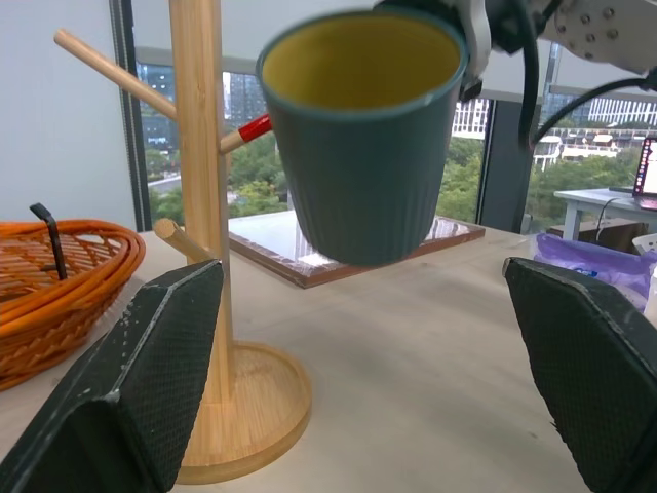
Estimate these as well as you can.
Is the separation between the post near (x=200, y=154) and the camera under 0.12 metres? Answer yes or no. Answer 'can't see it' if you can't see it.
No.
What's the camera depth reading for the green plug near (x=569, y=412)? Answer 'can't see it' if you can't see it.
can't see it
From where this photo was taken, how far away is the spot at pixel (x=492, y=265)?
0.583 metres.
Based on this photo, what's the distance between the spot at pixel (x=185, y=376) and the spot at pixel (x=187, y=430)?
0.011 metres.
